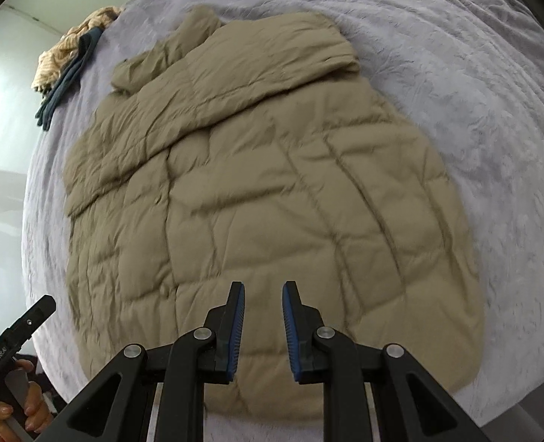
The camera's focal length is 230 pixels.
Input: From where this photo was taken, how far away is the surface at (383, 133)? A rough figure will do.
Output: Around 17 cm.
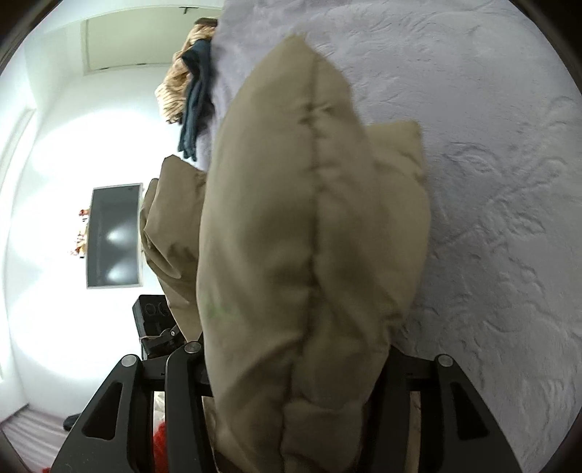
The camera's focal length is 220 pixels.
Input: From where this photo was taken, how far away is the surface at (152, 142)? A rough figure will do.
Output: Around 146 cm.
